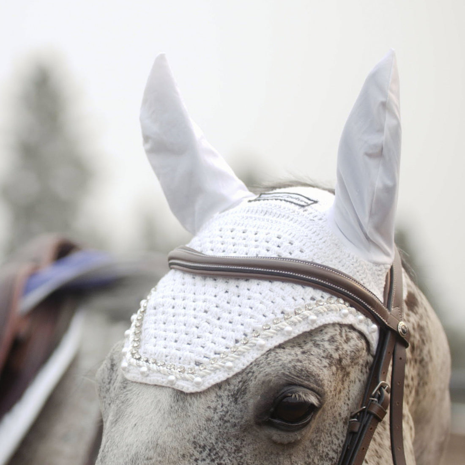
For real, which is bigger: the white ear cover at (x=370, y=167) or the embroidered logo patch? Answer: the white ear cover
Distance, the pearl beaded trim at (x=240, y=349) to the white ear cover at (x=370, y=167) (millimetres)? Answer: 189mm
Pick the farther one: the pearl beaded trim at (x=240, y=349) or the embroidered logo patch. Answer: the embroidered logo patch
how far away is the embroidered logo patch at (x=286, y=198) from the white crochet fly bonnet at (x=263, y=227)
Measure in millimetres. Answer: 55mm
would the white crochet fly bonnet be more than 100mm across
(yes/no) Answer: yes
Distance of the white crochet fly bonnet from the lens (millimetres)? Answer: 767mm
